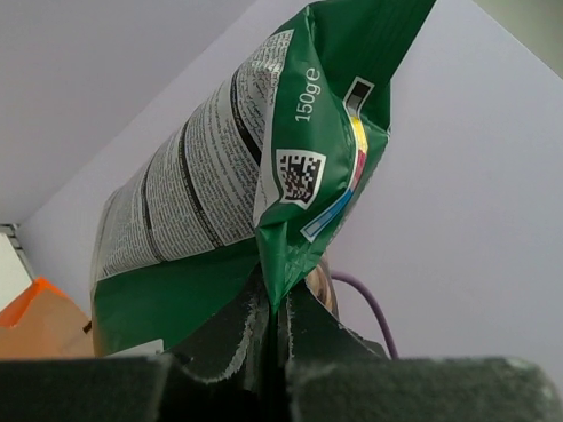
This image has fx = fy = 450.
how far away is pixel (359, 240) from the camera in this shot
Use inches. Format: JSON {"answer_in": 28.4}
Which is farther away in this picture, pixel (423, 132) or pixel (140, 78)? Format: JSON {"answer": "pixel (140, 78)"}
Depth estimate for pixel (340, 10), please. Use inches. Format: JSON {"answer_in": 5.0}
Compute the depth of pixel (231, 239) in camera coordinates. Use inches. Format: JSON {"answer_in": 5.7}
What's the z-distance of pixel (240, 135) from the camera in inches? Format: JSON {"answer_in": 5.5}
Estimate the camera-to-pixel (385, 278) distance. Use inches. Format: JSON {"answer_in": 27.7}
